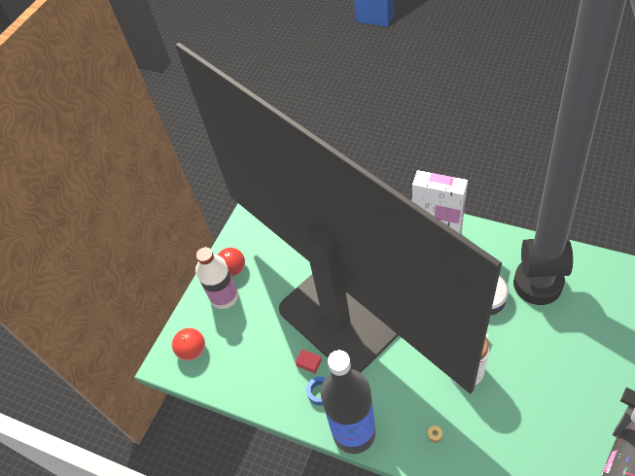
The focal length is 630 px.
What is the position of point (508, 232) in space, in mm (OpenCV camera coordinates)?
(396, -11, 1307)

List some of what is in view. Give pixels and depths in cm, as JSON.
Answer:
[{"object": "block", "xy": [308, 361], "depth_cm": 117.3}, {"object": "bottle", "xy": [216, 279], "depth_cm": 119.6}, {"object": "monitor", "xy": [348, 237], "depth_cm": 95.6}]

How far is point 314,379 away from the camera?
1.15 metres

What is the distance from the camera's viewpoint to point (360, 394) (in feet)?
3.04

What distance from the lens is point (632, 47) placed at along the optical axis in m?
2.57

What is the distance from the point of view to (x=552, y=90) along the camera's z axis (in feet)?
8.12

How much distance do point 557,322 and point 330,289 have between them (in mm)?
442

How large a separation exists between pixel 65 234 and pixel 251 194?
1.434 feet

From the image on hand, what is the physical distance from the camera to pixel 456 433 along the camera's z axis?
42.66 inches

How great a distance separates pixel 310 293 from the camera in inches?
49.89

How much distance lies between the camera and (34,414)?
6.378 feet

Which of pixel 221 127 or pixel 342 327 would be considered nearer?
pixel 221 127

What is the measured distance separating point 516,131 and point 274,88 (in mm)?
1001

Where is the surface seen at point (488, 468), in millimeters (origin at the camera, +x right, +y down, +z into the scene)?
(284, 383, 1044)

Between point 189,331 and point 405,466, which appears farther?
point 189,331

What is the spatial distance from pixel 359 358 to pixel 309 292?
0.575 ft

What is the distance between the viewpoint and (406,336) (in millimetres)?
1041
